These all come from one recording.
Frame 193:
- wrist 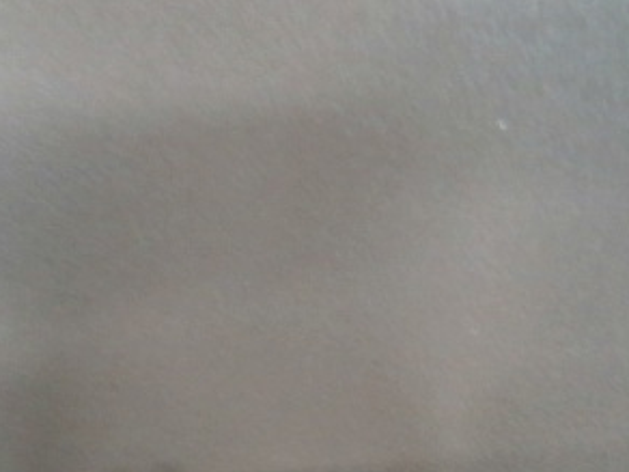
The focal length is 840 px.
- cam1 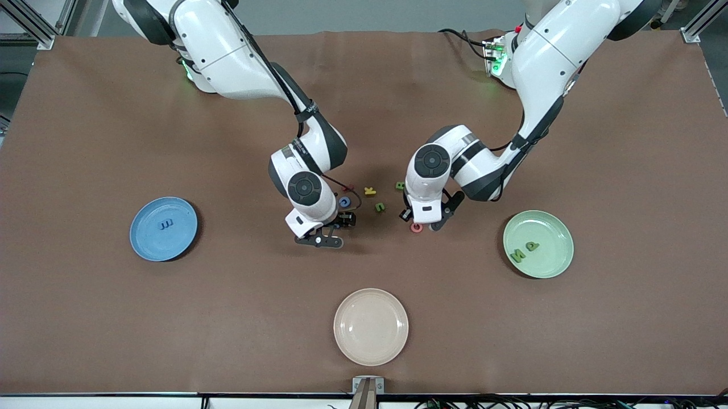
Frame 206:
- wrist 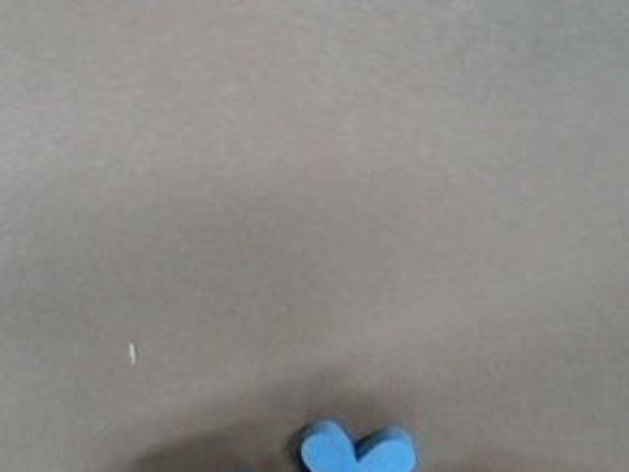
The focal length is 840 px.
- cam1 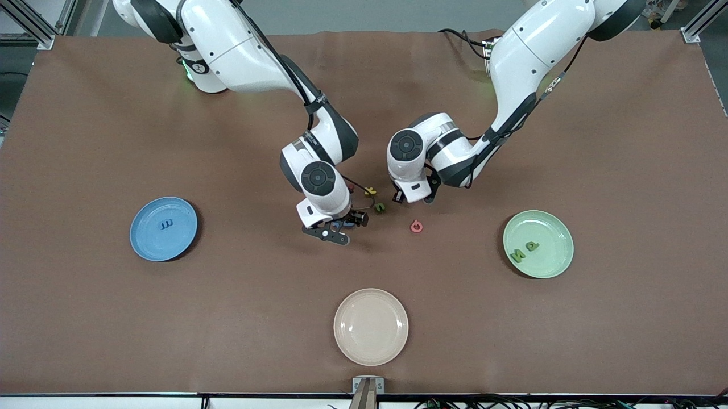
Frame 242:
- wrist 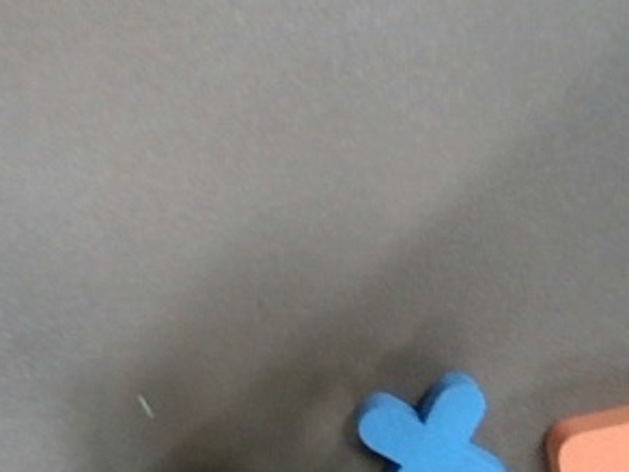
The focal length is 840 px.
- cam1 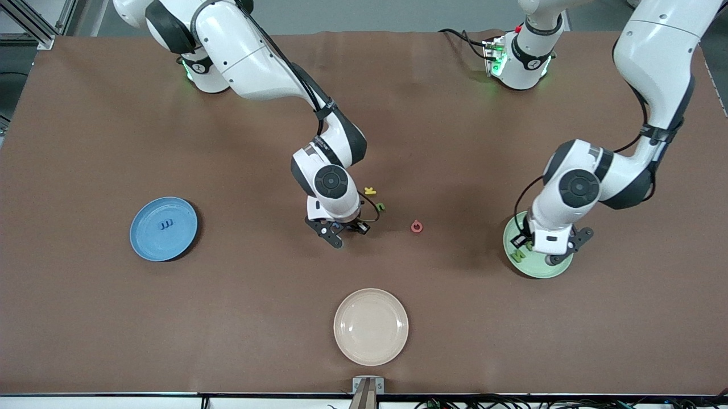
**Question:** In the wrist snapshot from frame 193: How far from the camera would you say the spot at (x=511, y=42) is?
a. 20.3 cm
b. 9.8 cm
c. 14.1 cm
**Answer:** c

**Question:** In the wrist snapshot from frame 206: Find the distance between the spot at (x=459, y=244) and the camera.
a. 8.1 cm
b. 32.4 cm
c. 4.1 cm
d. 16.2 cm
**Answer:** d

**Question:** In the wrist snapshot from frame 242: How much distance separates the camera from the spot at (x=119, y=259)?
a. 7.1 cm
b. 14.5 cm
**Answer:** b

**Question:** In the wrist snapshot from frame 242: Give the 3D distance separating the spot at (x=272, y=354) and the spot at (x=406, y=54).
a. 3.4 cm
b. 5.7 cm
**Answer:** b

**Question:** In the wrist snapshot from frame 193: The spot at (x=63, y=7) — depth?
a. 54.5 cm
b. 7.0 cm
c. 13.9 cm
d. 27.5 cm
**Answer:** c

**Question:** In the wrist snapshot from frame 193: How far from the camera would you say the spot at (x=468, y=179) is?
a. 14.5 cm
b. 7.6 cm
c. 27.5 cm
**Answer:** a

